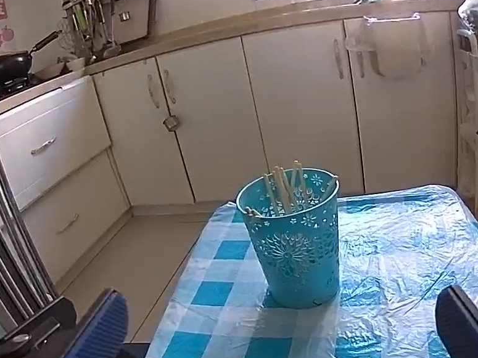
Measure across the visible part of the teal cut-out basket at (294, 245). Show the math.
Actual size: about 10.5 cm
Edges: (254, 249), (337, 232)
Size in the image = sqrt((337 - 254)^2 + (249 - 232)^2) = 85 px
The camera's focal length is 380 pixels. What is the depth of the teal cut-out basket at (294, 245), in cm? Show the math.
Depth = focal length * actual size / size in the image = 380 * 10.5 / 85 = 46.9 cm
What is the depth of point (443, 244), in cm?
55.7
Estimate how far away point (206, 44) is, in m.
1.326
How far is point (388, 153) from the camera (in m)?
1.373
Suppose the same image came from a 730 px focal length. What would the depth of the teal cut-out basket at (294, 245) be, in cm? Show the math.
Depth = focal length * actual size / size in the image = 730 * 10.5 / 85 = 90.2 cm
